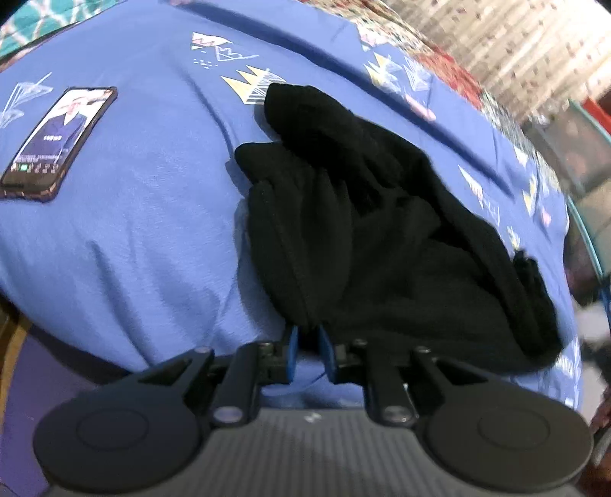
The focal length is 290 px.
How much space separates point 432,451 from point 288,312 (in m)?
0.116

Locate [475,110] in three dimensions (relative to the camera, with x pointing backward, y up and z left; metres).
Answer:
(-0.567, 0.394, -0.420)

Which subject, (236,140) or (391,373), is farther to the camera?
(236,140)

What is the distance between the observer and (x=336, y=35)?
0.450 metres

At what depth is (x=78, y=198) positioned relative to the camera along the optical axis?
151 mm

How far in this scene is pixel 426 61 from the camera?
0.534 m

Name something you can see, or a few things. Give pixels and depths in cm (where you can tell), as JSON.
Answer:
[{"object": "blue patterned bedsheet", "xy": [134, 249], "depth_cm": 15.6}, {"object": "phone", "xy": [57, 142]}]

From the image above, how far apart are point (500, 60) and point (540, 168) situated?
68.1 cm

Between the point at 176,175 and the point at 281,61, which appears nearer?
the point at 176,175

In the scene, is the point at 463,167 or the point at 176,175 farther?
the point at 463,167

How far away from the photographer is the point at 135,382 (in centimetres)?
6.6

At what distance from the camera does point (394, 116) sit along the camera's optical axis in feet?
1.591

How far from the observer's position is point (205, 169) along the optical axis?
21.3 centimetres

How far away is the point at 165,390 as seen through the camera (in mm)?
64

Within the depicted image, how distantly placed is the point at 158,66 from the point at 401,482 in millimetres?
408

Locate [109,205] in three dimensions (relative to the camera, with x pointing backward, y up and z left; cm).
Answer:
(-16.0, 4.1, 14.2)

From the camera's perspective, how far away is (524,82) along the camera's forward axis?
89.2 centimetres

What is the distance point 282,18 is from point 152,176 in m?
0.487
